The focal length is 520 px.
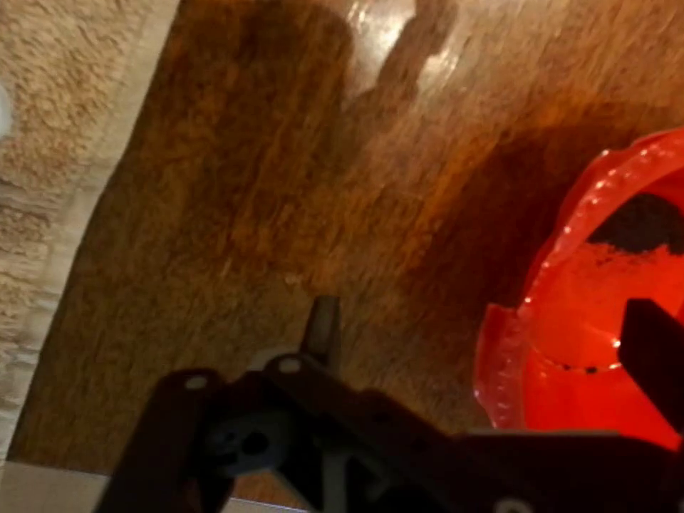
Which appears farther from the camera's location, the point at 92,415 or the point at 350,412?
the point at 92,415

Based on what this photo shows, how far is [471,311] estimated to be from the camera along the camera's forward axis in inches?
7.72

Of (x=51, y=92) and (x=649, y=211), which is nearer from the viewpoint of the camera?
(x=51, y=92)

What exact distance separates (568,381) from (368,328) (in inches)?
3.49

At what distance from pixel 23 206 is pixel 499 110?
147 mm

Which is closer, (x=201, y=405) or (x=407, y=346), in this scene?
(x=201, y=405)

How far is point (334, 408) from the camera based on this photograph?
0.093m

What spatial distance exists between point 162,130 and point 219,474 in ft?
0.322

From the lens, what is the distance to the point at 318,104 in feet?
0.531

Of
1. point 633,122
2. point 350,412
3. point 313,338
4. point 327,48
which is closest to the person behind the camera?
point 350,412

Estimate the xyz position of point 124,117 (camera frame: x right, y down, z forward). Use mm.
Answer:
(-61, -39, 152)

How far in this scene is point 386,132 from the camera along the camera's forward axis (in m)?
0.168

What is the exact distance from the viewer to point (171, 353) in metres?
0.181

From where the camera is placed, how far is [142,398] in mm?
184

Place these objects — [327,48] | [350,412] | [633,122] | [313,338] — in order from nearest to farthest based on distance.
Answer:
1. [350,412]
2. [313,338]
3. [327,48]
4. [633,122]

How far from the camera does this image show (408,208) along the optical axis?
0.584 feet

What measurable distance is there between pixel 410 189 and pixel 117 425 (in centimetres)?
12.9

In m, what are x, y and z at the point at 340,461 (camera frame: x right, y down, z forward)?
(0.000, 0.037, 0.095)

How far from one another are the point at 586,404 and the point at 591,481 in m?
0.139

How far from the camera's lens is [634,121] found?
0.595 ft

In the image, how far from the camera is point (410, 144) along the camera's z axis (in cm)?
17.1

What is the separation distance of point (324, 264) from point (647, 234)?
12.6 cm

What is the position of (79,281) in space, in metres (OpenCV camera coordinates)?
(-0.080, 0.008, 0.168)
